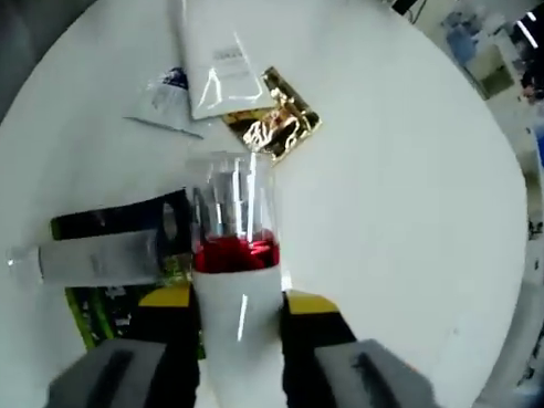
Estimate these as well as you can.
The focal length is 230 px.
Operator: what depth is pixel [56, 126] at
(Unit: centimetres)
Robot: About 11.5 centimetres.
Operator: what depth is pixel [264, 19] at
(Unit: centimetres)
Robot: About 17.9 centimetres.
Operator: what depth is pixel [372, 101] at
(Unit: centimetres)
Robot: About 19.9 centimetres.
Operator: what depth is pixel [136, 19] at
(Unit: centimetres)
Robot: About 14.1 centimetres.
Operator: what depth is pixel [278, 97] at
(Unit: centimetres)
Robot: About 16.7 centimetres.
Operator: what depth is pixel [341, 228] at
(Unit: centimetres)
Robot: About 17.1 centimetres.
